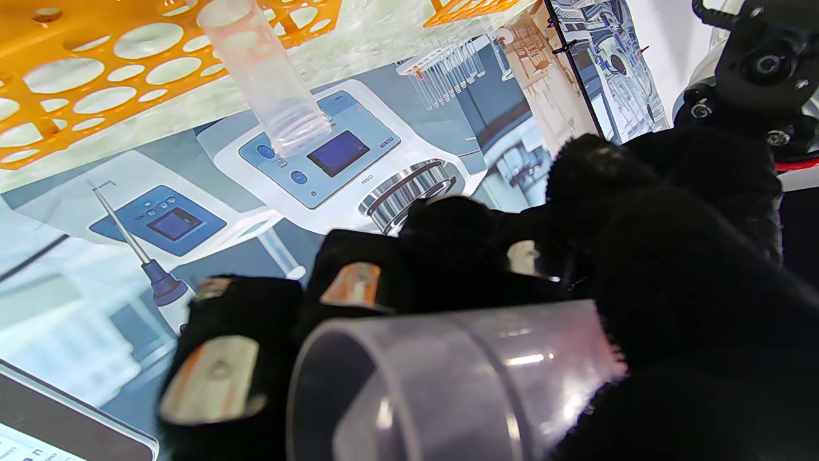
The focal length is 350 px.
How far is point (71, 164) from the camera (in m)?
0.352
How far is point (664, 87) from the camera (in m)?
2.840
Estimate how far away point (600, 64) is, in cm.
168.0
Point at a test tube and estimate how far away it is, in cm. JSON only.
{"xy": [234, 24], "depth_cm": 15.9}
